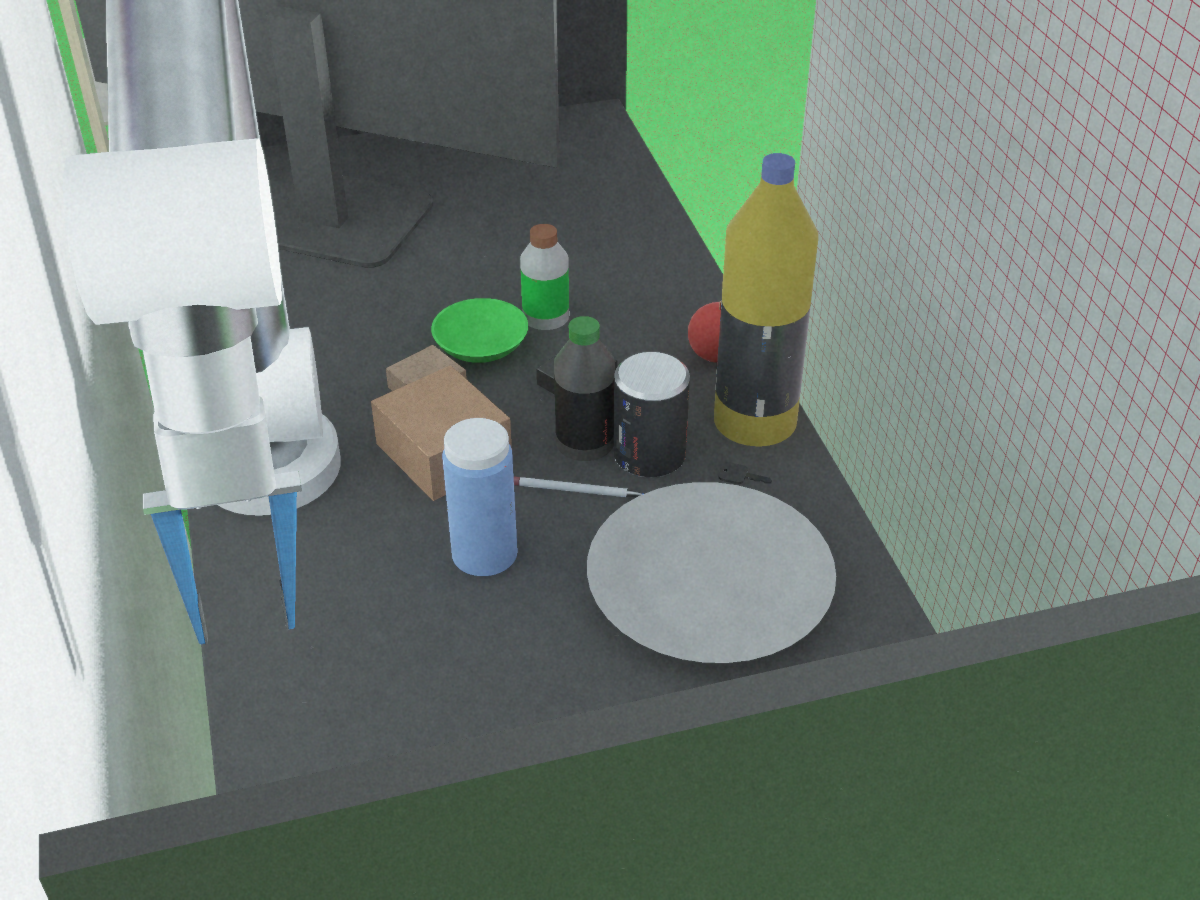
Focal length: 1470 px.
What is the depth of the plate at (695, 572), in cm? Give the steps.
Physical span ≈ 22.9 cm
Edge pixels: (587, 572), (835, 572)
Apparent span = 835 - 587 = 248 px
Distance from the camera = focal length * physical span / apparent span = 1470 * 22.9 / 248 = 135.7 cm
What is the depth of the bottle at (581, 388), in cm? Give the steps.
Physical span ≈ 5.7 cm
Edge pixels: (555, 388), (613, 388)
Apparent span = 613 - 555 = 58 px
Distance from the camera = focal length * physical span / apparent span = 1470 * 5.7 / 58 = 144.5 cm
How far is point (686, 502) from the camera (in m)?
1.440
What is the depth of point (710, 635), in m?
1.327
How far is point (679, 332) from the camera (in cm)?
167.1
